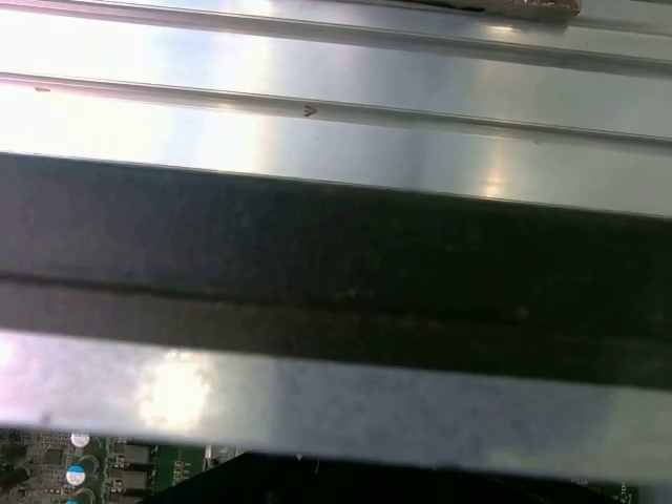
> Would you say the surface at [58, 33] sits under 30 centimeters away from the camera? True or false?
true
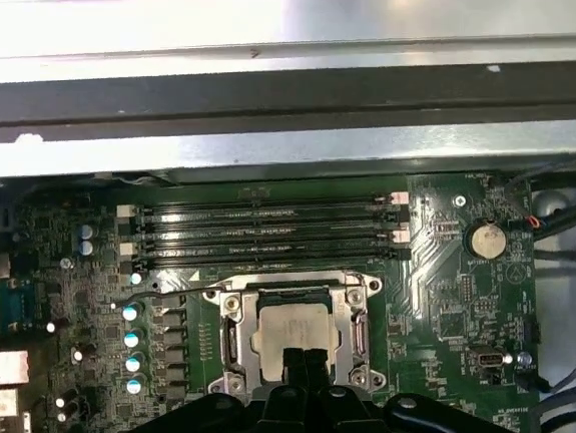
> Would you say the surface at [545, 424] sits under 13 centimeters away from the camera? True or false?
false
